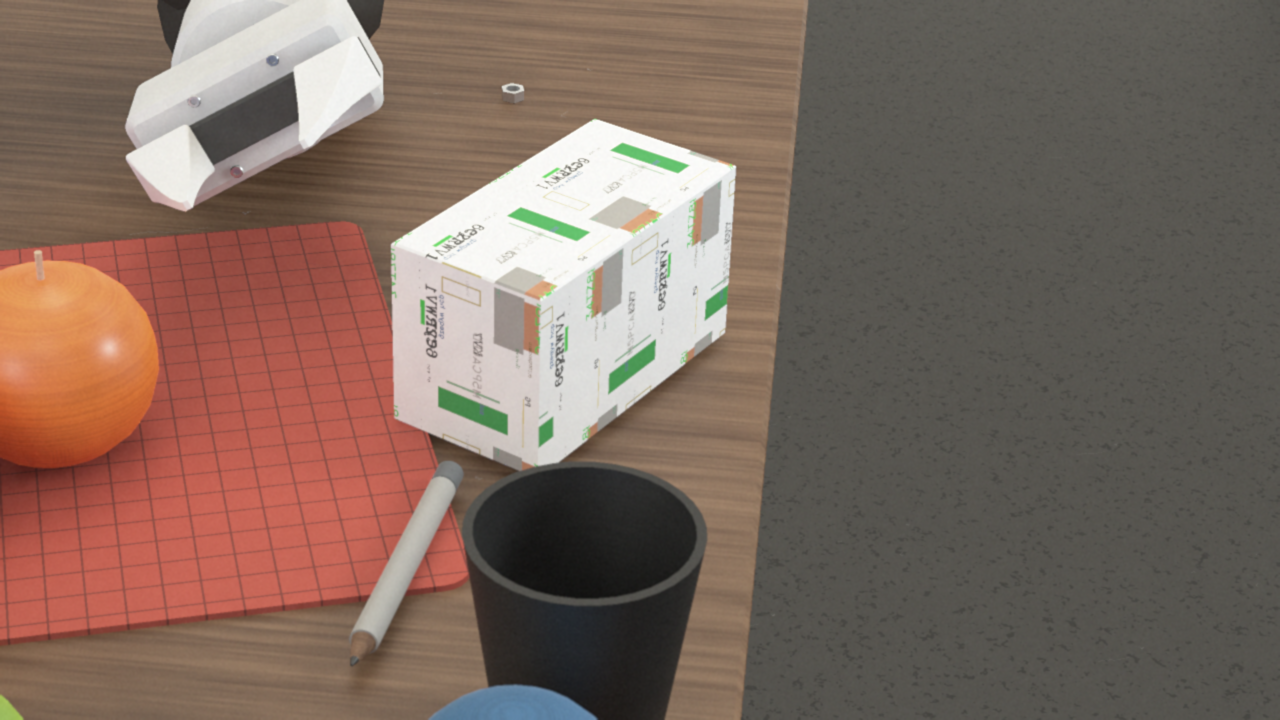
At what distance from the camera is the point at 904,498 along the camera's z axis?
2006 millimetres

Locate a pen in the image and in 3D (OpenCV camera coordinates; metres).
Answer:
[404, 561], at (-0.077, 0.066, 0.789)

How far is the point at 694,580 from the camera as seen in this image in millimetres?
689

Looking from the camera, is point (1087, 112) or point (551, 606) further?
point (1087, 112)

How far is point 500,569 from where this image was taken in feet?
2.367

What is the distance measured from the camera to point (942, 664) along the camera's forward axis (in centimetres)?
182.2

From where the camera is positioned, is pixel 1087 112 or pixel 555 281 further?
pixel 1087 112

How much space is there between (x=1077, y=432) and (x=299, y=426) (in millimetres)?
1330

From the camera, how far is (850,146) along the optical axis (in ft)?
8.385

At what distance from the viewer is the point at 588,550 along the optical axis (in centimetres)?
73.5

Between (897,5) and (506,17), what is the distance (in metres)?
1.748

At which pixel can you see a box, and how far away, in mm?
(560,293), 818 mm

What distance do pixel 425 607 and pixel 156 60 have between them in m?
0.439

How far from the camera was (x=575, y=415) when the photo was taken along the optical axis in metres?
0.855

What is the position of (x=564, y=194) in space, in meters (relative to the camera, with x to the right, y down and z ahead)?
(-0.027, -0.060, 0.873)

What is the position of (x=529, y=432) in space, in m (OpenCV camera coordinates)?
(-0.038, 0.025, 0.839)

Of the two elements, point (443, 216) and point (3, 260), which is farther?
point (3, 260)

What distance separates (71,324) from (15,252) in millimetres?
177

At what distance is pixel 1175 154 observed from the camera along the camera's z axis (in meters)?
2.568
